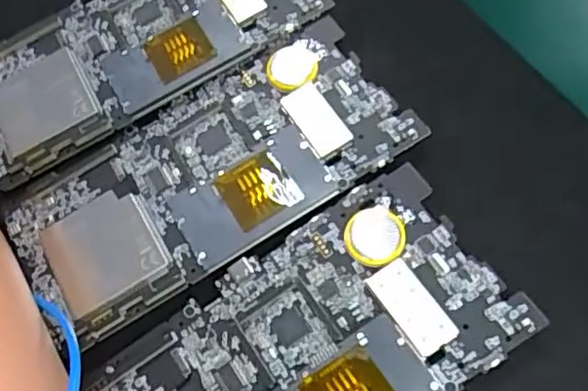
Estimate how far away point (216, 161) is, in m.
0.23
